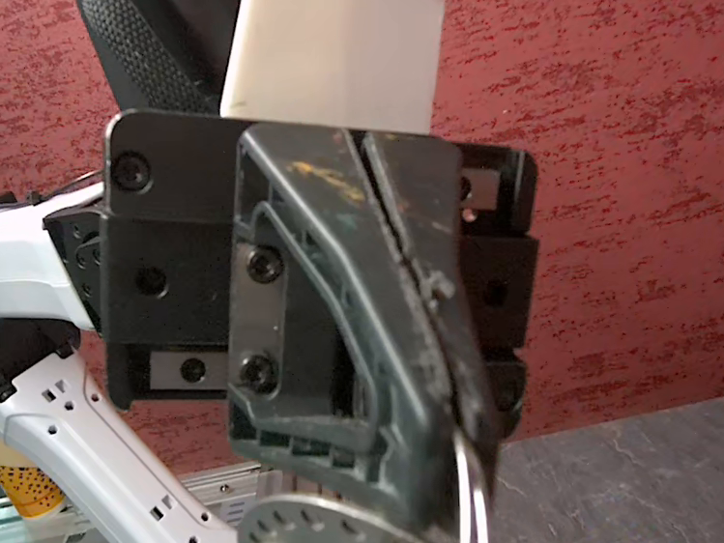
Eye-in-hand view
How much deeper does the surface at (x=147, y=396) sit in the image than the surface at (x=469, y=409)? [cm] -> 8.0
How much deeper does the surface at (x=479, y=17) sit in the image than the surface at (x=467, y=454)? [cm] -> 52.6
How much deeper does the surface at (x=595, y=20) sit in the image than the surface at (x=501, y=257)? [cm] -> 44.6
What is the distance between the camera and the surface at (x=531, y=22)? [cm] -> 60.3
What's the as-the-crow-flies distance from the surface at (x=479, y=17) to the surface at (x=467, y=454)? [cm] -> 58.3
